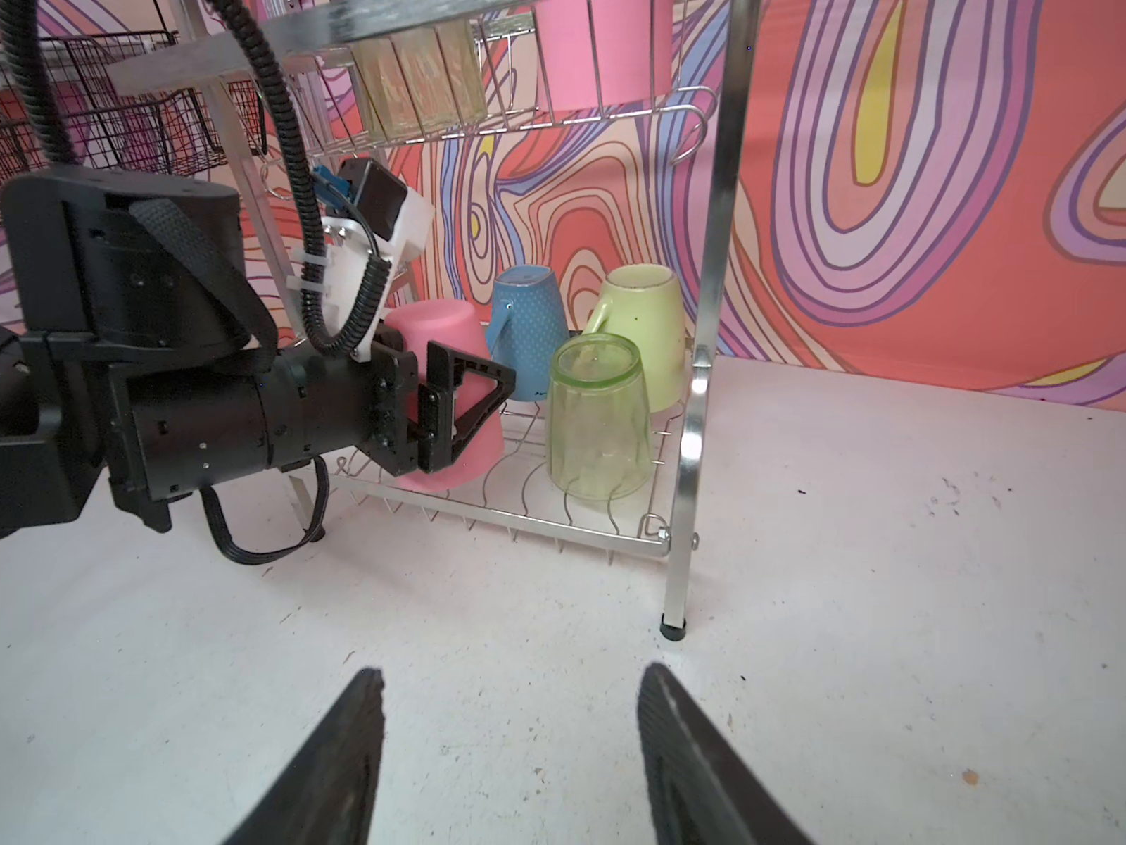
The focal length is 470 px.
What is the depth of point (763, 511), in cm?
38.4
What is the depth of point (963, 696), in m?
0.264
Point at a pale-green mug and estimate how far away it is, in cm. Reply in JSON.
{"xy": [640, 309], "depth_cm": 37.5}
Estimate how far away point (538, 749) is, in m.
0.271
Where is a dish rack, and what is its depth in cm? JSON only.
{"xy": [198, 60], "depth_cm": 21.8}
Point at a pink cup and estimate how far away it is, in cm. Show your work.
Location: (574, 30)
Endpoints: (542, 56), (671, 56)
Apparent size = 671 − 542 = 129 px
True size ≈ 6.4 cm
Distance from the camera = focal length × true size / apparent size = 470 × 6.4 / 129 = 23.3 cm
